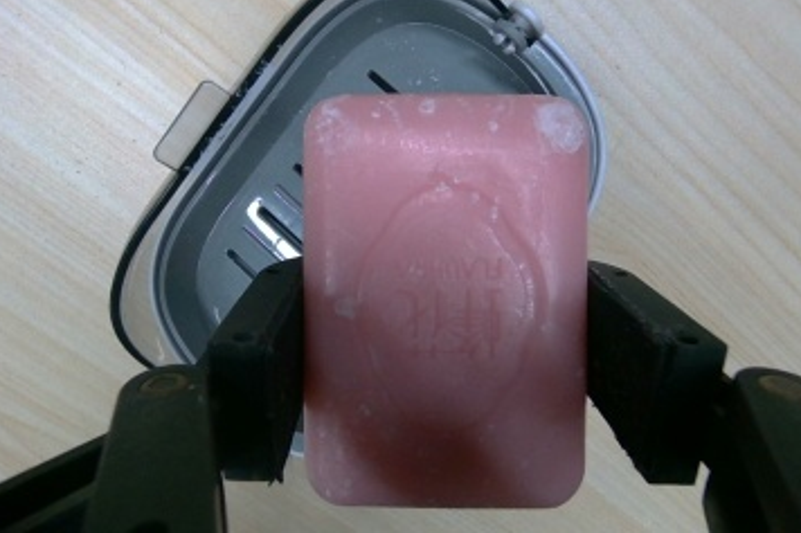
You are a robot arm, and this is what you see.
In image terms, the vertical direction the grey soap dish at (376, 43) must move to reach the pink soap bar is down.
the depth move for the pink soap bar to reach the grey soap dish at (376, 43), relative to the camera, is farther
